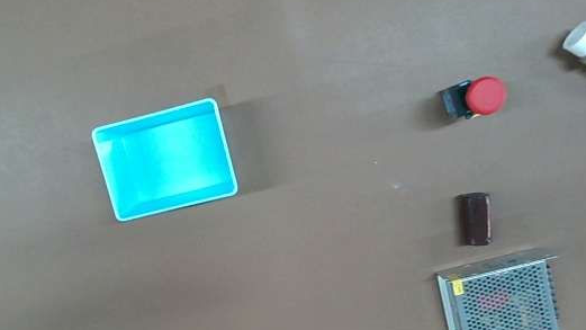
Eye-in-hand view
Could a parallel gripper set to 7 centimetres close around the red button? yep
